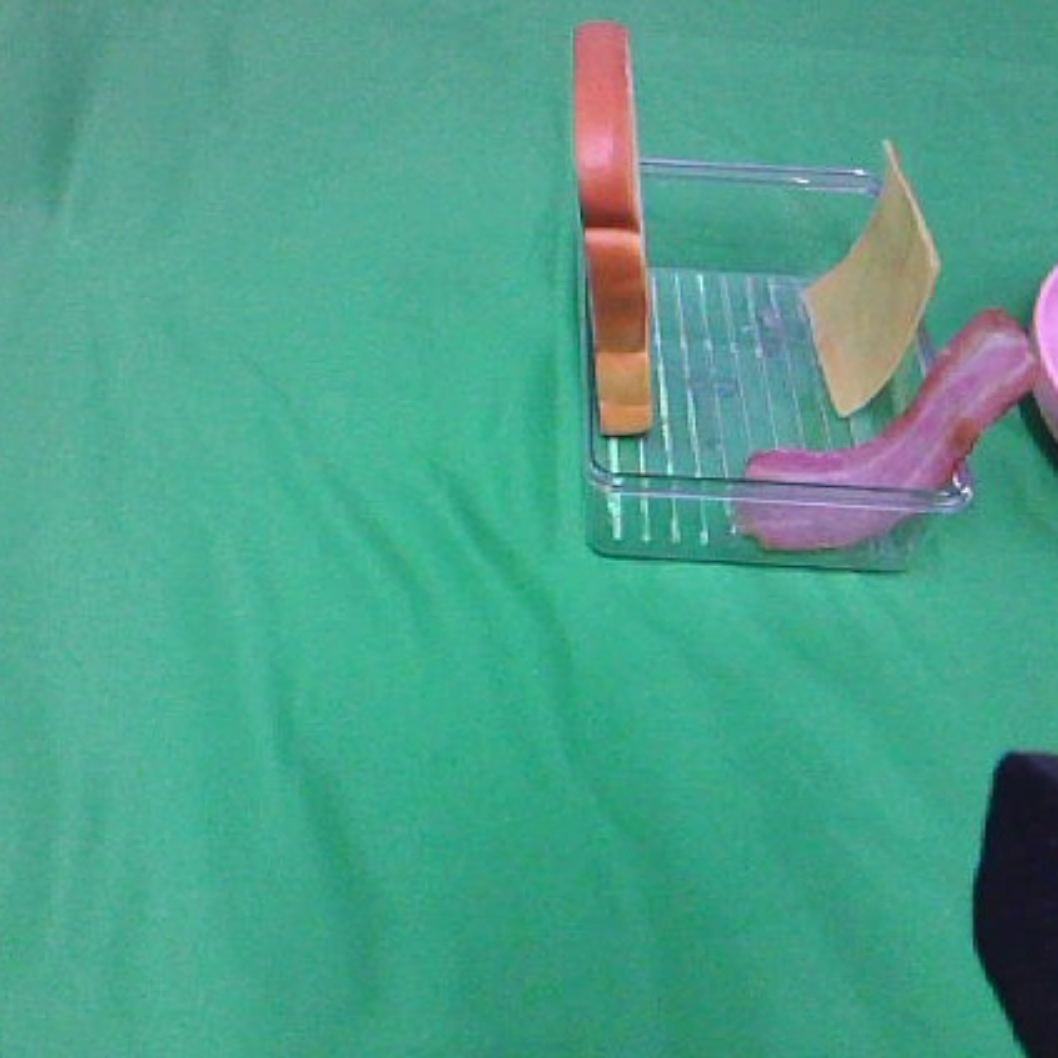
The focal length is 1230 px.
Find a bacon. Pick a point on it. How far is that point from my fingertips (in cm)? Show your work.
Where the fingertips would meet: at (479, 847), depth: about 12.1 cm
Bacon: at (989, 366), depth: about 42.8 cm
Ahead = object depth - fingertip depth = 42.8 - 12.1 = 30.7 cm
Right of the fingertips: about 17.5 cm
Down from the fingertips: about -8.6 cm
Total distance = sqrt(ahead^2 + right^2 + down^2) = sqrt(30.7^2 + 17.5^2 + (-8.6)^2) = 36.4 cm
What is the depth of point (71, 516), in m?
0.46
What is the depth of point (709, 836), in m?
0.39
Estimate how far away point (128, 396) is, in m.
0.51
